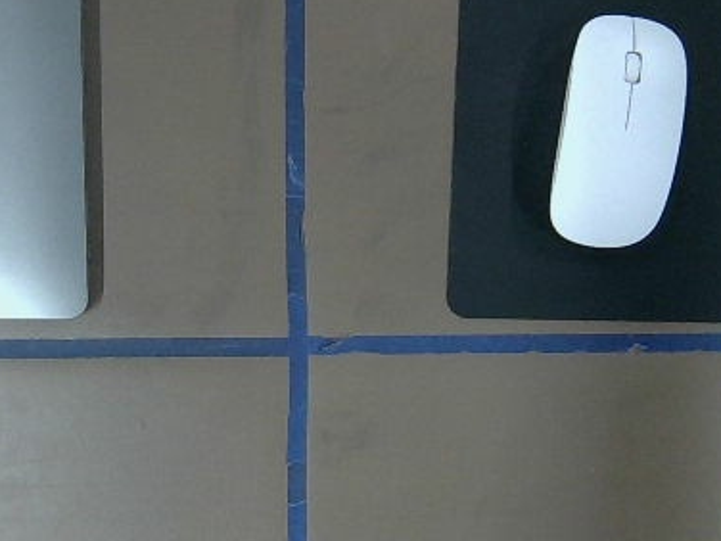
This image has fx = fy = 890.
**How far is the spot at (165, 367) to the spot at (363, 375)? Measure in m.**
0.103

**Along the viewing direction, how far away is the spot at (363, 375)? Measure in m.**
0.462

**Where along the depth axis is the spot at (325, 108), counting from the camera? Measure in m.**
0.452

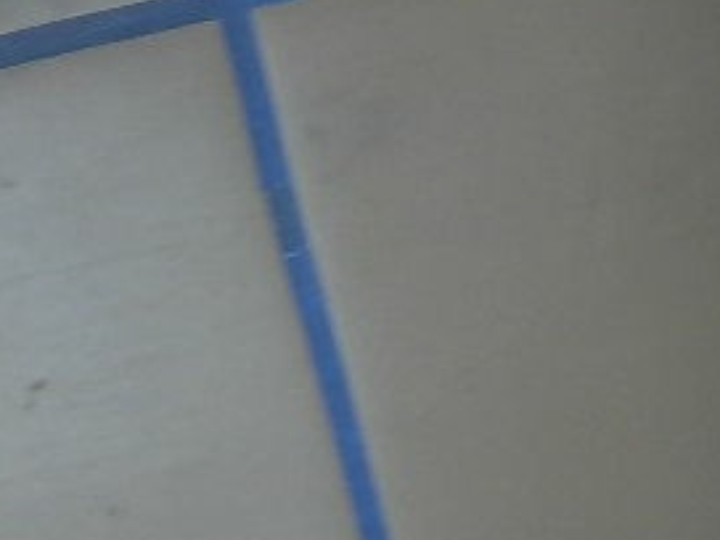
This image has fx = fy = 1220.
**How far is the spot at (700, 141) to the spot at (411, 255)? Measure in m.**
0.101

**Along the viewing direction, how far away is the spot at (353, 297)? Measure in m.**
0.409

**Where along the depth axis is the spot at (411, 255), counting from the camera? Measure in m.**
0.403

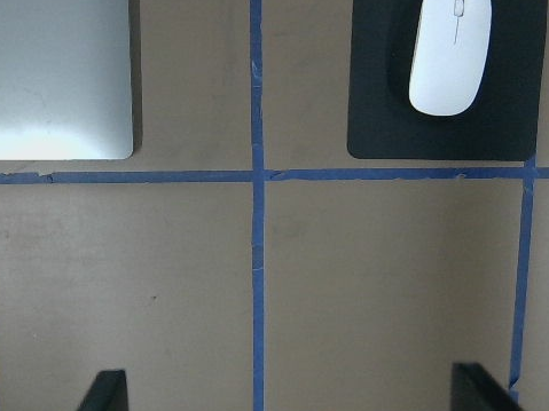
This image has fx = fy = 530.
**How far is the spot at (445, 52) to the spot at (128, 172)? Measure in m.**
0.282

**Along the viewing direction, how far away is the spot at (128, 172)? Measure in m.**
0.454

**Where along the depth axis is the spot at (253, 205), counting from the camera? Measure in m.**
0.466

